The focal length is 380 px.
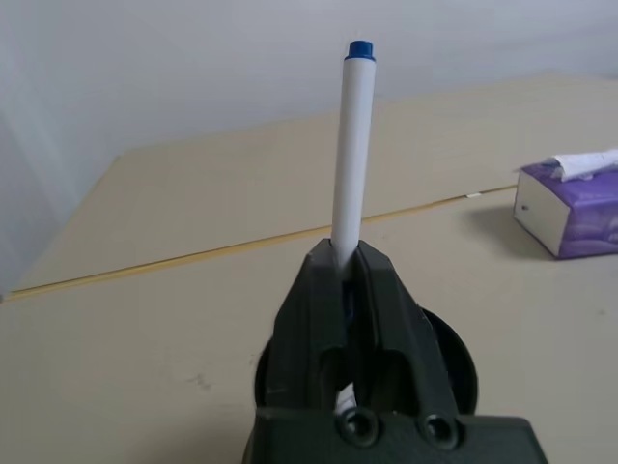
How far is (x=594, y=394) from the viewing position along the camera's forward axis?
24.7 cm

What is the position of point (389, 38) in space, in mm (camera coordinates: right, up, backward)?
(238, 583, -1116)

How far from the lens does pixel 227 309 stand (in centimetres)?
37.0

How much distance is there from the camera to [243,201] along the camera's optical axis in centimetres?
57.2

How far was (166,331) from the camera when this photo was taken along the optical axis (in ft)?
1.167

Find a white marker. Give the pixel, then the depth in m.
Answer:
(349,156), 0.115 m

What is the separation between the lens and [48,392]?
1.024 ft

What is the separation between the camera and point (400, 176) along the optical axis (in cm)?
57.2

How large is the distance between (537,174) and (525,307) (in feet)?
0.480

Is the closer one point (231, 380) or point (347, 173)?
point (347, 173)

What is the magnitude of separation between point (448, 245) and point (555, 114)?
1.610 feet

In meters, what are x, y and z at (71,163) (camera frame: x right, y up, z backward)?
(-0.701, 0.213, -1.117)

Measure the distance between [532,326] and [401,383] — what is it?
10.81 inches

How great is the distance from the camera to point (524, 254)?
37.6 cm

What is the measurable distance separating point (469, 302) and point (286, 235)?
0.746 feet

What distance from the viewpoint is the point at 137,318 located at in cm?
37.8

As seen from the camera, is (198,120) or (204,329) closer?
(204,329)

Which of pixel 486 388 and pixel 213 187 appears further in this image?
pixel 213 187
